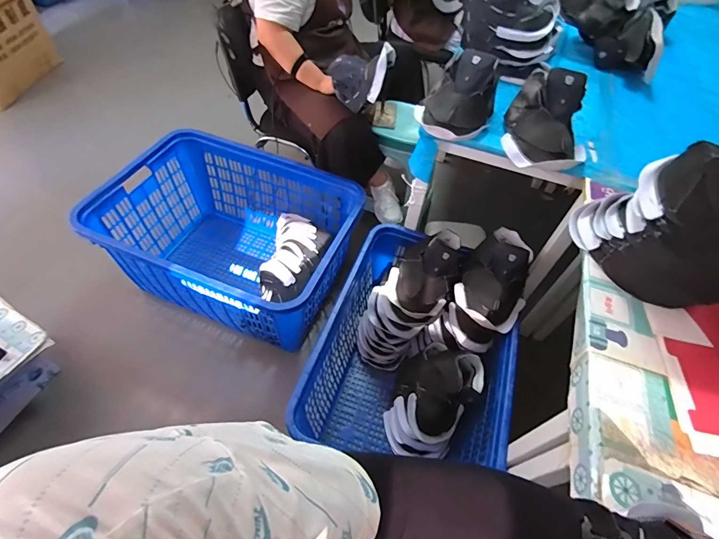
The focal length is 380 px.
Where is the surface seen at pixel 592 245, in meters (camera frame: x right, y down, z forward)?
(0.458, -0.048, 0.742)

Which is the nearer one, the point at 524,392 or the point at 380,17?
the point at 524,392

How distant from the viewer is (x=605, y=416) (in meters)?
0.55

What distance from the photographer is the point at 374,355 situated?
1.30 metres

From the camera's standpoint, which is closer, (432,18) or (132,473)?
(132,473)

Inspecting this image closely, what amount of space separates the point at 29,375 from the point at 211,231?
2.591 ft

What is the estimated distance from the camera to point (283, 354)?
1.37 meters

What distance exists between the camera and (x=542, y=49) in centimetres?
112.5

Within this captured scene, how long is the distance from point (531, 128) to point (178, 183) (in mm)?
1297

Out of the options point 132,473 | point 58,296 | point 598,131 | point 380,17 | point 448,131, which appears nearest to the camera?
point 132,473

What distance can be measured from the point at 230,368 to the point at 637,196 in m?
1.27

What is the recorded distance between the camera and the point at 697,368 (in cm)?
61.6

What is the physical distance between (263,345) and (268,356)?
43 millimetres

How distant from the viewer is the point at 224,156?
152.0 centimetres

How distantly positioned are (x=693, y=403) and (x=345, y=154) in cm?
111.3

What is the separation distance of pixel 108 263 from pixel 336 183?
0.95 m

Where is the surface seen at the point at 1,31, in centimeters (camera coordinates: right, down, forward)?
(-182.1, -121.1, 192.2)

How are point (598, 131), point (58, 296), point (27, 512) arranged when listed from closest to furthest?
point (27, 512)
point (598, 131)
point (58, 296)

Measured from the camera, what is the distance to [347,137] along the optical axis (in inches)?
50.60

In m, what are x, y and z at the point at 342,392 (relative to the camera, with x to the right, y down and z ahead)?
(-0.058, 0.417, 1.276)

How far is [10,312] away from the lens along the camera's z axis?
114.1 cm

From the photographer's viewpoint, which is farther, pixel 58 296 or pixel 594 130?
pixel 58 296

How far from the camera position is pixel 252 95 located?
147.3 centimetres
